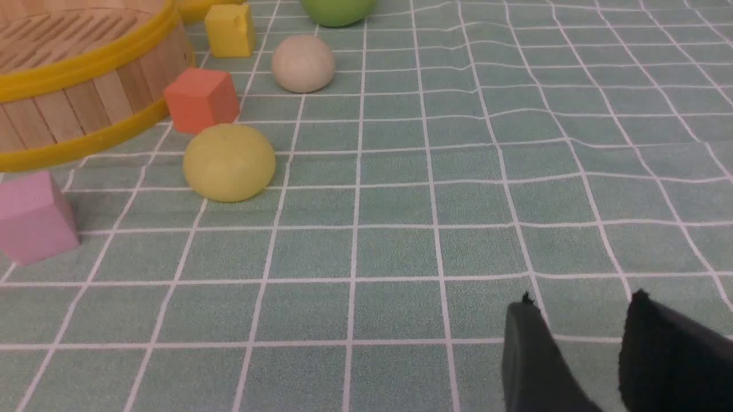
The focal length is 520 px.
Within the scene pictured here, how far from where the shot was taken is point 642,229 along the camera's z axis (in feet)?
0.968

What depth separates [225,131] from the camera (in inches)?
12.89

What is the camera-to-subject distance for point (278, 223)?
314mm

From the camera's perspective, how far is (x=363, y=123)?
0.381 meters

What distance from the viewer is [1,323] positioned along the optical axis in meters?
0.272

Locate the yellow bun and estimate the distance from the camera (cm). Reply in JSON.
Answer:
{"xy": [229, 162], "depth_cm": 31.6}

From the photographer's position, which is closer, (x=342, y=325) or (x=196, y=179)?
(x=342, y=325)

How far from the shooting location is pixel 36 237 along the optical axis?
0.292 metres

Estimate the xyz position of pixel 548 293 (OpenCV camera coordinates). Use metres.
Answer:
(0.087, 0.040, 0.264)

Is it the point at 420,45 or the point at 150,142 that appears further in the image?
the point at 420,45

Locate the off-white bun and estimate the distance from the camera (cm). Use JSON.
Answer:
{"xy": [303, 62], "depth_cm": 41.2}

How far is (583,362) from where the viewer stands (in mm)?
235

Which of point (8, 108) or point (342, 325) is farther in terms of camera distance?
point (8, 108)

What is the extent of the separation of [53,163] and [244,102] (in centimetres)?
14.3

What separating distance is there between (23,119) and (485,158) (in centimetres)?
30.4

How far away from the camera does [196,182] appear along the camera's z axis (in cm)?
32.3

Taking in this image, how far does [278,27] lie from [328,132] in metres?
0.208

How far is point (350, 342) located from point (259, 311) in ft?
0.171

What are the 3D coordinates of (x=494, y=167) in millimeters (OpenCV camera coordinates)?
(77, -32, 341)
